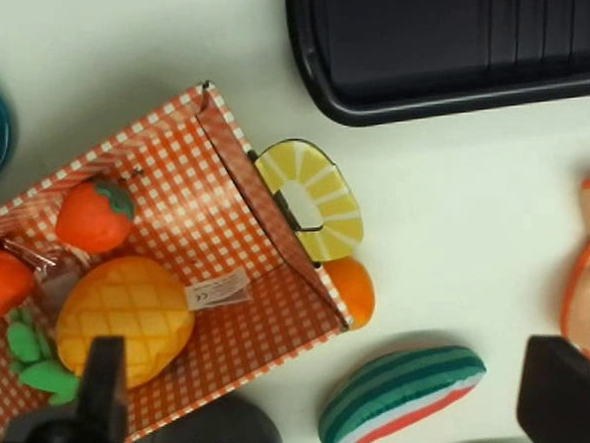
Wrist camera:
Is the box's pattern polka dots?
No, the box has a checked pattern.
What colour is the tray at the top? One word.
Black
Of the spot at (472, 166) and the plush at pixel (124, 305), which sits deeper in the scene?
spot at (472, 166)
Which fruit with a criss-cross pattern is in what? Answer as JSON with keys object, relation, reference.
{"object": "toy pineapple", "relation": "in", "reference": "checked box"}
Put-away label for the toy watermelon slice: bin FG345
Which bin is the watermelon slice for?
Bin FG345
